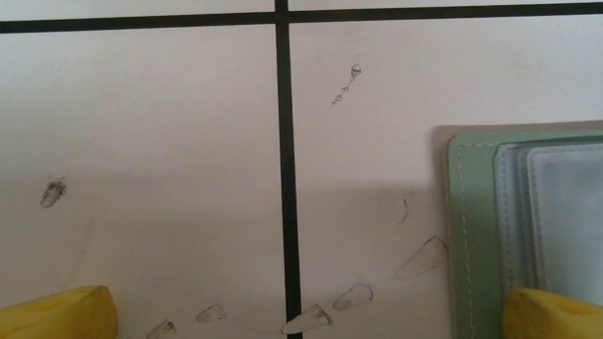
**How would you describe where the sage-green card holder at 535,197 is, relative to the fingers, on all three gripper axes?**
6.0 centimeters to the right, 1.9 centimeters up and 2.0 centimeters forward to reach the sage-green card holder at 535,197.

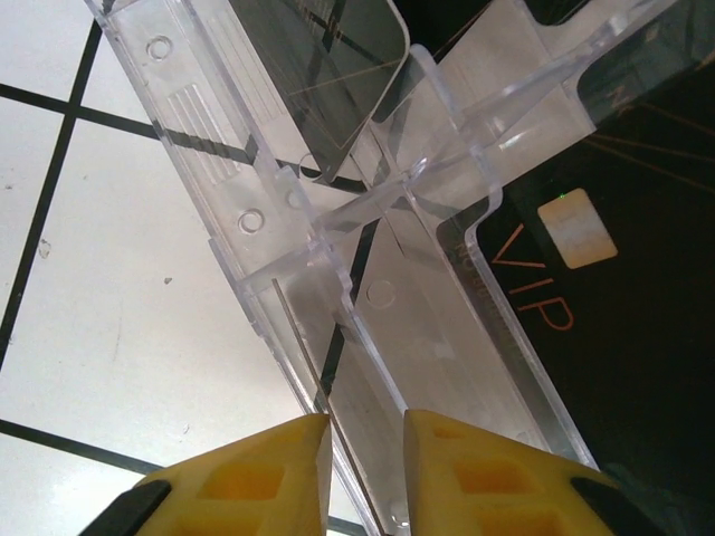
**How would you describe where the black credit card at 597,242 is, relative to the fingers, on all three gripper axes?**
3.3 centimeters to the right, 4.8 centimeters up and 0.9 centimeters back to reach the black credit card at 597,242.

